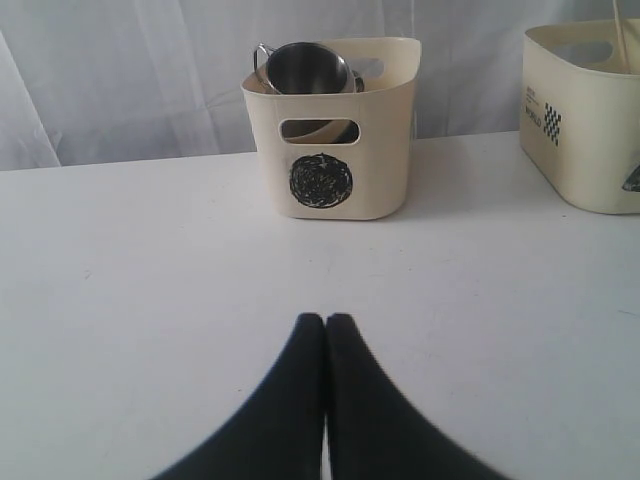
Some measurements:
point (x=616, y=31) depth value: 60 cm
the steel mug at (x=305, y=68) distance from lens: 51 cm
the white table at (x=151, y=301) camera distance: 44 cm
